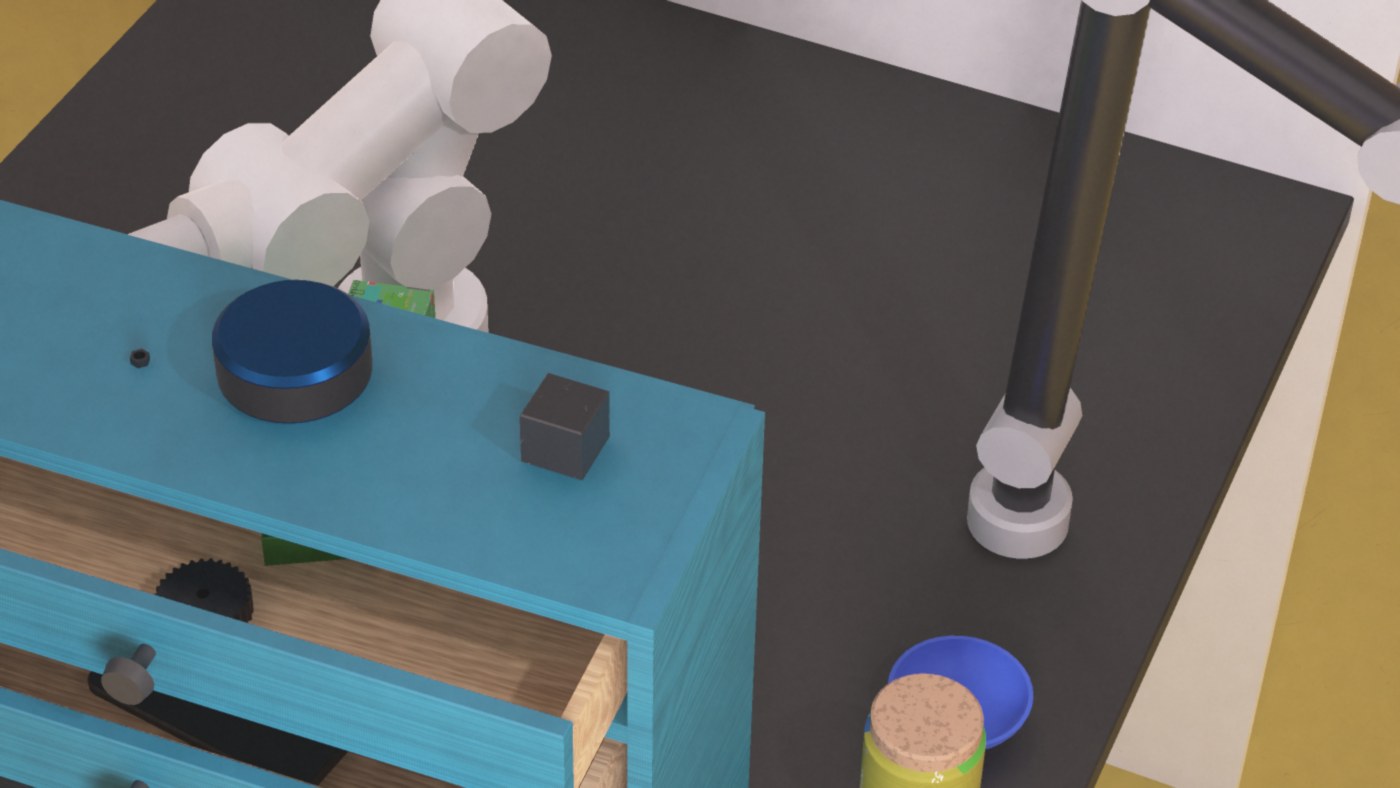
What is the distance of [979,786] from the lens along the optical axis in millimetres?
1935

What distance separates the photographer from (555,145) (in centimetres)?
248.6

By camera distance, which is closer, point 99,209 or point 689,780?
point 689,780

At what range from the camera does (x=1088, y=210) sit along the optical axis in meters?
1.949

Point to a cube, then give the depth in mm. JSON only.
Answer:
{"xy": [565, 426], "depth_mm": 1597}

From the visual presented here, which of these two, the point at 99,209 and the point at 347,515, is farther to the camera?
the point at 99,209

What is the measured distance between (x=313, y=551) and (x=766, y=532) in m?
0.569

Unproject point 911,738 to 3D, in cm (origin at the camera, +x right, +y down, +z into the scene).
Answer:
(13.1, 21.3, 189.1)

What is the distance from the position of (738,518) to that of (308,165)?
1.946 ft

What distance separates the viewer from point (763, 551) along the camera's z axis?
2.168 meters

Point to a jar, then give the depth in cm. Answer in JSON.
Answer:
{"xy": [923, 736], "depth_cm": 189.2}

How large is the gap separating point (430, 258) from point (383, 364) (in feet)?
1.757

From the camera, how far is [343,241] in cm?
214.4

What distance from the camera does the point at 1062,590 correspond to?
2.146 m

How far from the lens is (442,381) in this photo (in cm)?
167.2

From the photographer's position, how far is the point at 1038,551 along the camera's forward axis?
85.04 inches

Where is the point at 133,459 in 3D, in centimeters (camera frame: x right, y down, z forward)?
(-30.2, 3.5, 162.5)

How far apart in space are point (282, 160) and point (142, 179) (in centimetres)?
35.5

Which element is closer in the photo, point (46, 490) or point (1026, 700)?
point (46, 490)
